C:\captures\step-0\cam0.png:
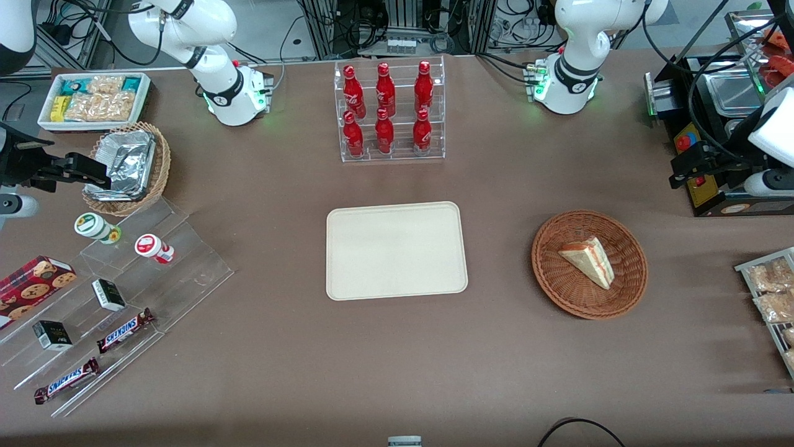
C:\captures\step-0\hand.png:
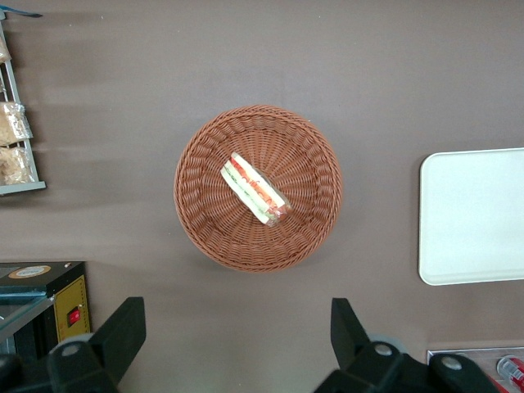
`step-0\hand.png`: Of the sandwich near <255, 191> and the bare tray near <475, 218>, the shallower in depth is the sandwich.
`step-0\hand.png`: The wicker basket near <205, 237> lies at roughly 58.1cm from the camera.
